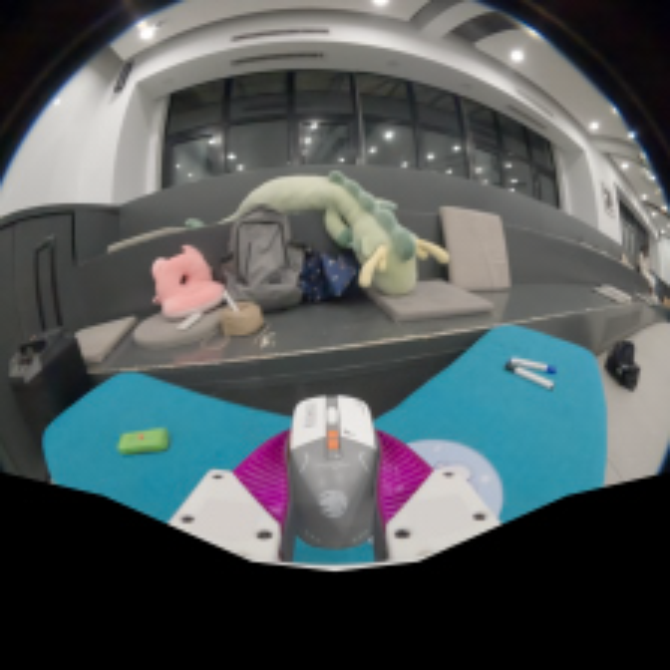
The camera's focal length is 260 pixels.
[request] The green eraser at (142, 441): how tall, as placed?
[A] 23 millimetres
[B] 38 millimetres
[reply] [A] 23 millimetres
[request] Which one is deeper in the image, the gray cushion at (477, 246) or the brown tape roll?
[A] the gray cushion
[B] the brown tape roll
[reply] [A] the gray cushion
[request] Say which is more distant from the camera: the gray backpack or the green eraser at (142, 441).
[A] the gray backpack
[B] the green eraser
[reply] [A] the gray backpack
